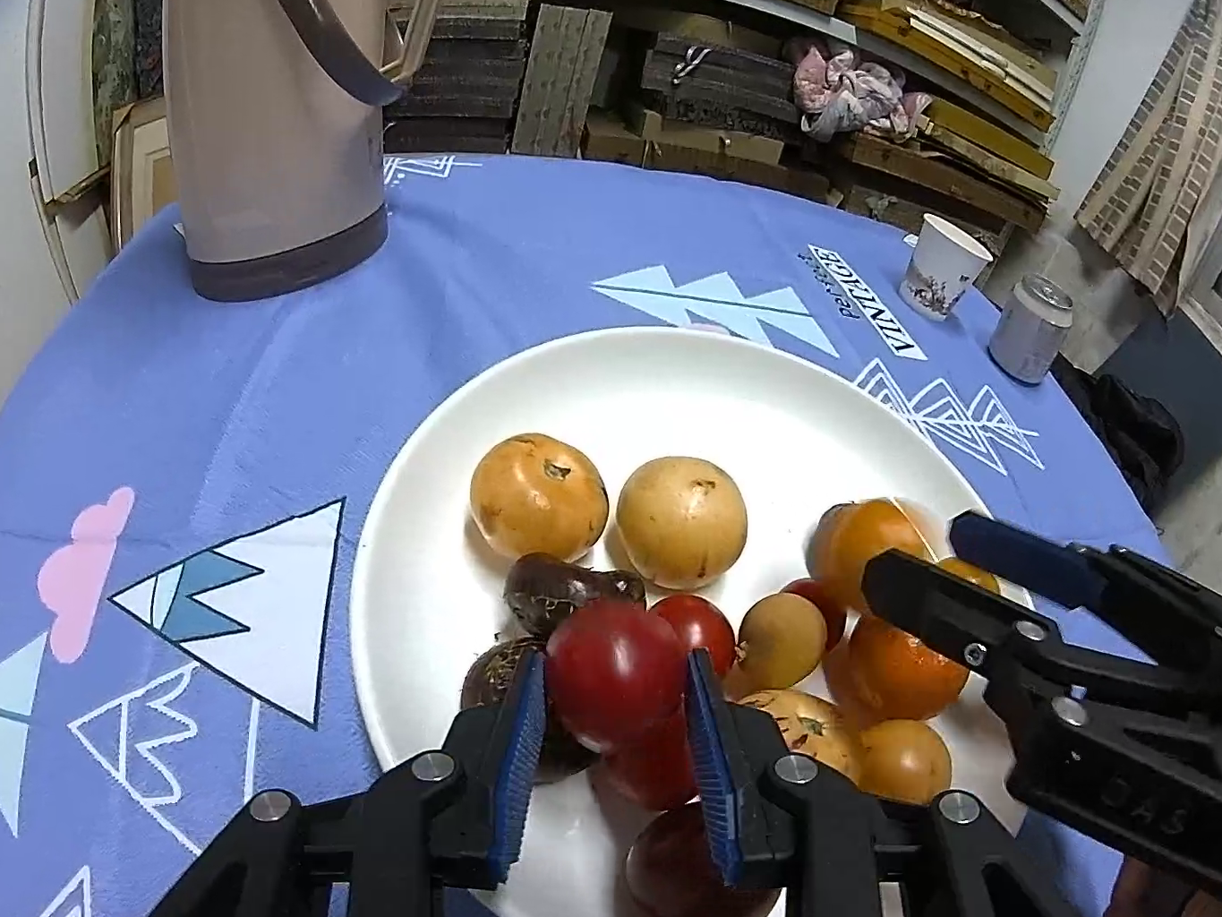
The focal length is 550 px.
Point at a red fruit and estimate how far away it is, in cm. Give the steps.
Position in the image: (616, 660)
Opposite edges: (553, 707), (674, 633)
Apparent span = √((674 − 553)² + (707 − 633)²) = 142 px
Actual span ≈ 3.1 cm
Distance from the camera = focal length × actual span ÷ apparent span = 550 × 3.1 ÷ 142 = 12.0 cm
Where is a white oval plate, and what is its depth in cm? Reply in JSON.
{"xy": [790, 430], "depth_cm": 24.9}
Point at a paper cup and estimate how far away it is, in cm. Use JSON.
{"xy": [944, 260], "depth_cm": 37.3}
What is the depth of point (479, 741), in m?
0.09
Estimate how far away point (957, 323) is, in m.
0.43
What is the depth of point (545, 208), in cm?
39.1
